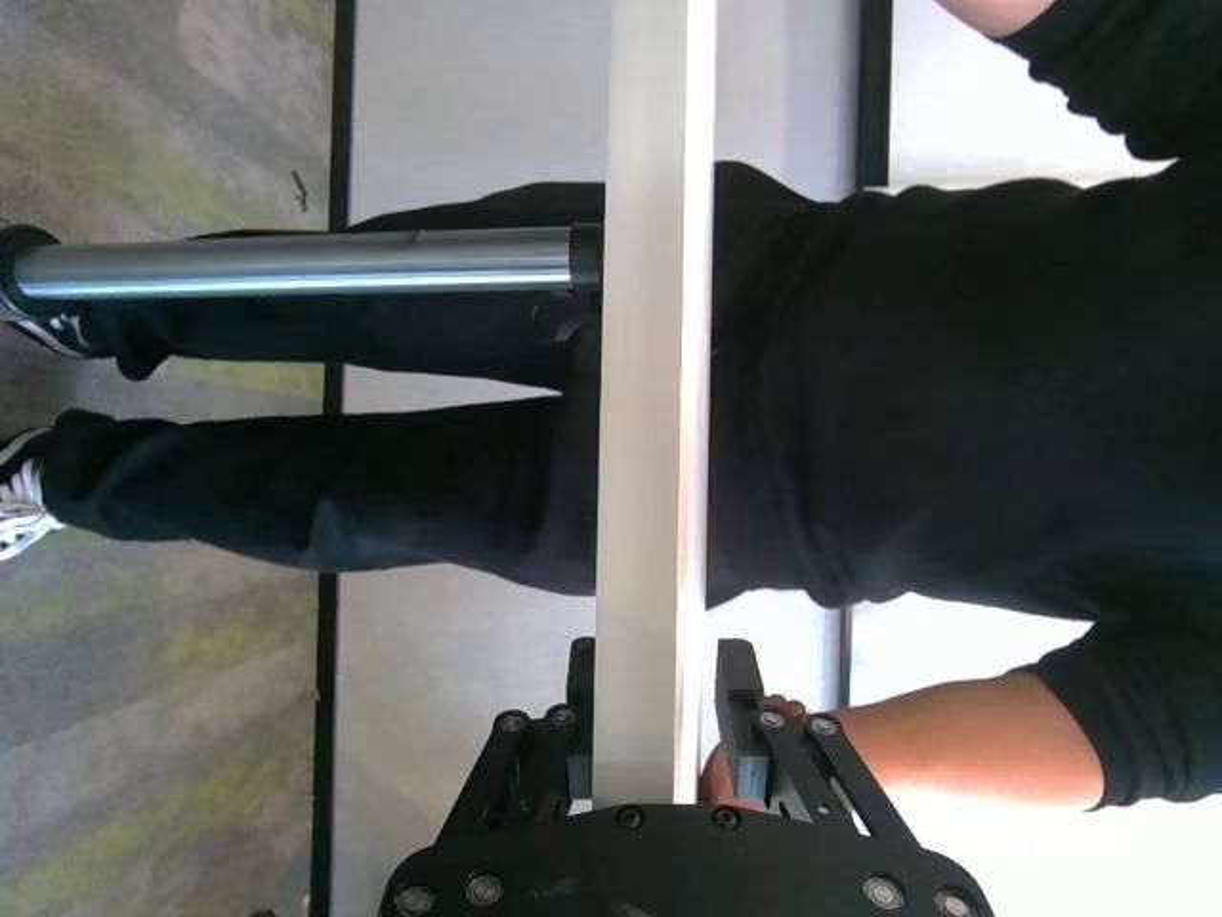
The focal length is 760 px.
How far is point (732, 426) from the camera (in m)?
0.603
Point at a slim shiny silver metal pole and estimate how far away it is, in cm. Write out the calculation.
Pixel: (464, 258)
Edge pixels: (291, 235), (293, 292)
Apparent size = sqrt((293 - 291)**2 + (292 - 235)**2) = 57 px
Actual size ~ 2.7 cm
Distance from the camera = focal length * actual size / apparent size = 760 * 2.7 / 57 = 36.0 cm
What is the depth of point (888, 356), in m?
0.541
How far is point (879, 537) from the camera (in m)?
0.565
